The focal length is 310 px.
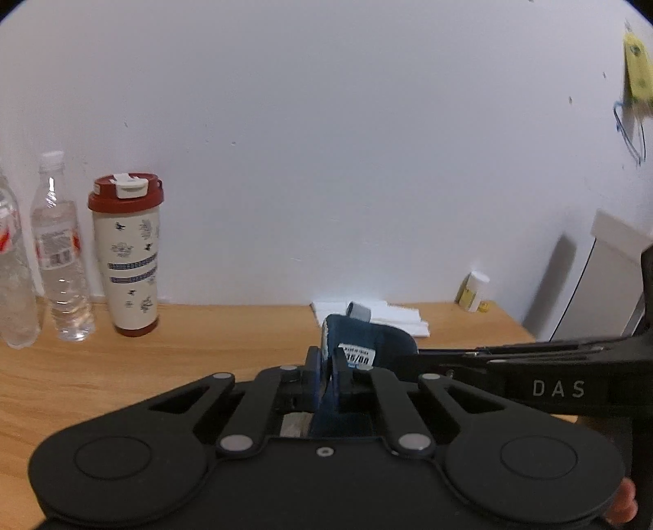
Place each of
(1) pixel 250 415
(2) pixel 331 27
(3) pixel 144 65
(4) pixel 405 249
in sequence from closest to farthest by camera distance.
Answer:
1. (1) pixel 250 415
2. (3) pixel 144 65
3. (2) pixel 331 27
4. (4) pixel 405 249

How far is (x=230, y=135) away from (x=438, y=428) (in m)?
0.34

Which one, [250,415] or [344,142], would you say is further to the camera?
[344,142]

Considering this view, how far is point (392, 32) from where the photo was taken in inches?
11.41

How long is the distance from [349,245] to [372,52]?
0.27 m

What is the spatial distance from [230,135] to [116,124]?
0.471ft

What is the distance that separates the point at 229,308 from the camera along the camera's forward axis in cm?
41.7

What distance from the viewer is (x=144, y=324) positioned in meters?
0.32

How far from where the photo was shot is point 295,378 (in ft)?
0.33

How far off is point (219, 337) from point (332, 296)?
18.5cm

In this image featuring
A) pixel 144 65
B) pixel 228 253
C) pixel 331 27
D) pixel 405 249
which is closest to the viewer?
pixel 144 65

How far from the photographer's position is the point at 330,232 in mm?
414

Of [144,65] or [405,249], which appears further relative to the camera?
[405,249]

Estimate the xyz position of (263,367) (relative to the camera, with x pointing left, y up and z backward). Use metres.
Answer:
(0.071, -0.103, -0.333)

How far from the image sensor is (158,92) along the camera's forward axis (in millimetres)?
257

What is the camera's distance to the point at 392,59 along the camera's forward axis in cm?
31.1

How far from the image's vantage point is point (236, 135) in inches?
12.35

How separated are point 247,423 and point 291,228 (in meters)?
0.34

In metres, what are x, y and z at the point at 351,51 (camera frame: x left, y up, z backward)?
(-0.031, 0.272, -0.295)

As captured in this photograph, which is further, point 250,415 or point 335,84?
point 335,84

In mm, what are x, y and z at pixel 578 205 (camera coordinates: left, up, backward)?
(-636, 182, -560)

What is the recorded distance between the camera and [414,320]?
463 millimetres

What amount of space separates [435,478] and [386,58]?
0.41 m
